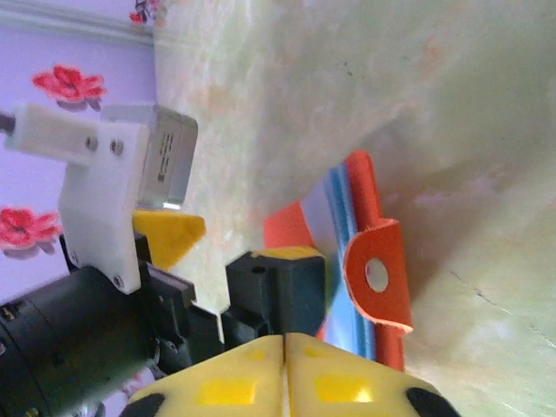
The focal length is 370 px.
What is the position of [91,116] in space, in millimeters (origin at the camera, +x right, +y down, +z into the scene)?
(-352, -173, 686)

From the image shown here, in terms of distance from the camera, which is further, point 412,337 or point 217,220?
point 217,220

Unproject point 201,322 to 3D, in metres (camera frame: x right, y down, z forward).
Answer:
(-0.032, 0.048, 0.153)

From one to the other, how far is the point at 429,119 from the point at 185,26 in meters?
0.424

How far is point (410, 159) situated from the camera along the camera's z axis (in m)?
0.156

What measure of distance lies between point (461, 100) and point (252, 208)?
0.194 m

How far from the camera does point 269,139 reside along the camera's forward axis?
0.272m

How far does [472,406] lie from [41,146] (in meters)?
0.193

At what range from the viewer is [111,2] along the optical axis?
0.657 m

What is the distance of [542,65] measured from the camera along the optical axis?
11.1 centimetres

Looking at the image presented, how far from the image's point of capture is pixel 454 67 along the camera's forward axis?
5.39 inches

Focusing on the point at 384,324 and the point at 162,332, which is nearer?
the point at 384,324

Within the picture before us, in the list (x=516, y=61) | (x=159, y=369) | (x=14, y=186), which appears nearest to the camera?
(x=516, y=61)

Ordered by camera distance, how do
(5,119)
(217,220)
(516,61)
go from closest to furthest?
(516,61), (5,119), (217,220)

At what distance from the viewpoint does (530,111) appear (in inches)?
4.48

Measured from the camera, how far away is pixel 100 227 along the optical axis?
0.148 meters

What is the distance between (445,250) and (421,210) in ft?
0.063

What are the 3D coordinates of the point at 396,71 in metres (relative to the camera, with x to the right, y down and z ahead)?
(0.053, -0.061, 0.162)

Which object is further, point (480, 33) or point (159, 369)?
point (159, 369)

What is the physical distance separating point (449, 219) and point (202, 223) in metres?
0.183

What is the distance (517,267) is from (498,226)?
0.014 metres

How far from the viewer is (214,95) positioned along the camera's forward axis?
0.378 m

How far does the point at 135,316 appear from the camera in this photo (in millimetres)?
154
